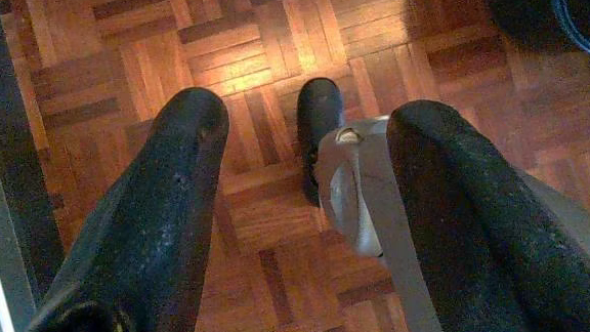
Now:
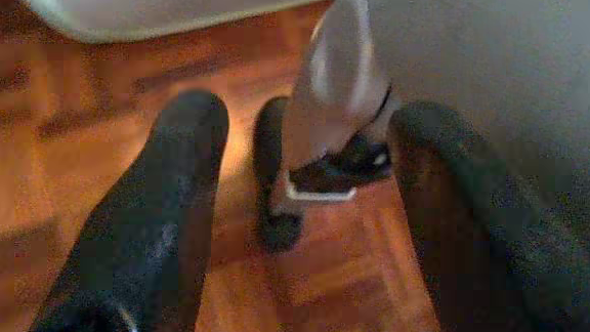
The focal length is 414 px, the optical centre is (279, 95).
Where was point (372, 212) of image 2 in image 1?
hidden
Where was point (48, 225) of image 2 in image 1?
hidden
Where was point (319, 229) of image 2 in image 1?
hidden
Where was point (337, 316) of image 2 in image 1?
hidden
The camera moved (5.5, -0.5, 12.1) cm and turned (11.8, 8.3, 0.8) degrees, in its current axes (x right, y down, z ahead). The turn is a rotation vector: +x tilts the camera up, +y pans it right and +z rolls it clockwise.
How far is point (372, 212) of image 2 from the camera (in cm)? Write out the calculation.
Same point in image 1: hidden, so can't triangulate
Depth ~ 61.7 cm
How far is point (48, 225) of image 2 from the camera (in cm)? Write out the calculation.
Same point in image 1: hidden, so can't triangulate
Depth ~ 52.5 cm
